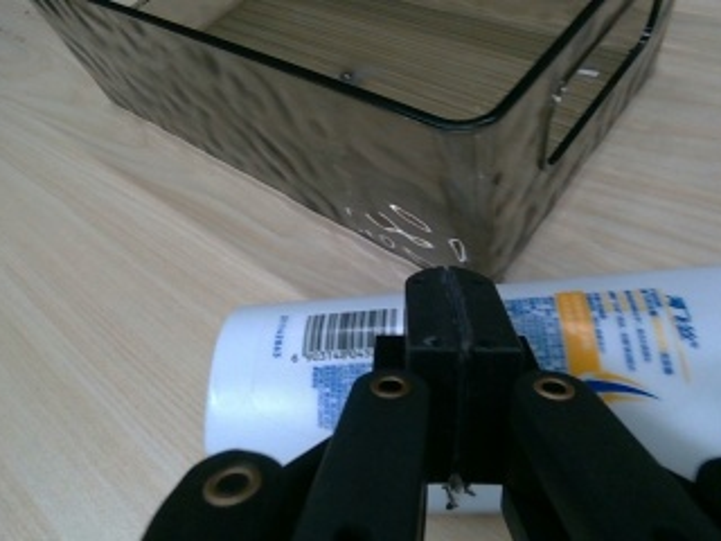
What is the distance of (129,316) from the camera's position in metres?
0.203

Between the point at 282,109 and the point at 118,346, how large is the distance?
0.371ft

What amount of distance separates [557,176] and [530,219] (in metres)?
0.019

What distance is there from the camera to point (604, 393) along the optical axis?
11.2 cm

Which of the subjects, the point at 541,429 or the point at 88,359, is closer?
the point at 541,429

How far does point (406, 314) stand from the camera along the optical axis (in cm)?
8.5

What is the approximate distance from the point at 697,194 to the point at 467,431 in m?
0.155

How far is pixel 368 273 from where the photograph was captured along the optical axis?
0.614 feet

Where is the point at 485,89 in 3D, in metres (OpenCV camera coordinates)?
(0.059, -0.086, 0.228)

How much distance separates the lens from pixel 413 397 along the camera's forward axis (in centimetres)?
6.7

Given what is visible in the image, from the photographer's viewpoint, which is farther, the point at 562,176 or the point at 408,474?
the point at 562,176

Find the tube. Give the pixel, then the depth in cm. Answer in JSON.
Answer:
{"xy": [289, 359], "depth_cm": 13.4}

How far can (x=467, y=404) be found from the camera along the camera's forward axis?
0.243ft

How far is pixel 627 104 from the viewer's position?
0.200 meters

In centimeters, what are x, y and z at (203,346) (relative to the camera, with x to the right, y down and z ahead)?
(-5.8, 2.8, 18.7)

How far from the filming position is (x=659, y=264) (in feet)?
0.528

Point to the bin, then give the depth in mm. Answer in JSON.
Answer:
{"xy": [370, 145], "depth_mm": 136}

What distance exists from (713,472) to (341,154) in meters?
0.124

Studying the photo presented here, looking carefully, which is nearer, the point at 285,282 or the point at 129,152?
the point at 285,282
